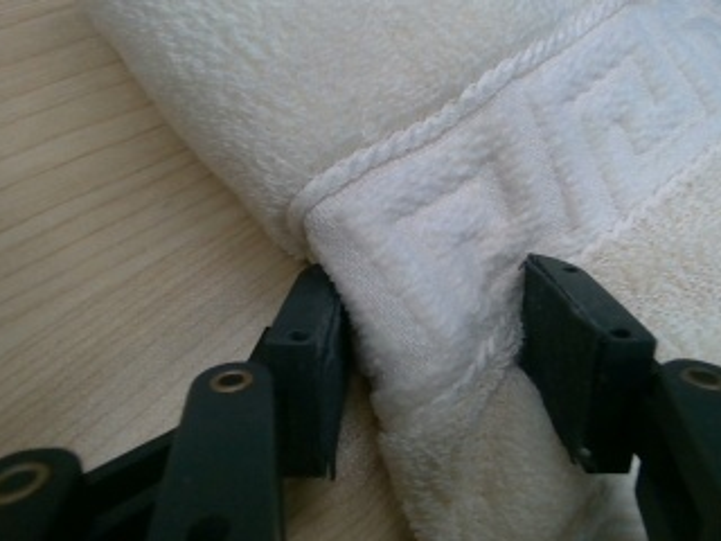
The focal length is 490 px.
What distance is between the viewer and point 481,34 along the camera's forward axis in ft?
0.34

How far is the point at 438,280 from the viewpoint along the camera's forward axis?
0.09m

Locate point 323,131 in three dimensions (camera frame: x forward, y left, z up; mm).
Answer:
(94, 7, 26)

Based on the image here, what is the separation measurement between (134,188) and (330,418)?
0.08m

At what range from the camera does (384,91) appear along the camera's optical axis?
97 mm

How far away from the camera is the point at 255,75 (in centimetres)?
9.4

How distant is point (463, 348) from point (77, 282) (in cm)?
8.2

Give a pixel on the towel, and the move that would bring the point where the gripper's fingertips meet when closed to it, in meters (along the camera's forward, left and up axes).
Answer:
(586, 136), offset (0.000, -0.037, 0.038)

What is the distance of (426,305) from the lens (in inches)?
3.42

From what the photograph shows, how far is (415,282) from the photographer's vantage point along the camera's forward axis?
0.09 meters

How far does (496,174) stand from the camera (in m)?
0.10

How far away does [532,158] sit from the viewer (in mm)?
102

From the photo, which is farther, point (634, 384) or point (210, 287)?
point (210, 287)

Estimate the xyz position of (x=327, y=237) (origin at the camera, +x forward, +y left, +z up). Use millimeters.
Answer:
(88, 6, 6)

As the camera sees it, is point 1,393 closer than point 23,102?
Yes

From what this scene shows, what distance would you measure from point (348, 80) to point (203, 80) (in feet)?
0.09

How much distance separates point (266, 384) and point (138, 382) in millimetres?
46

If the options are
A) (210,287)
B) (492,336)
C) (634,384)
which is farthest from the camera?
(210,287)
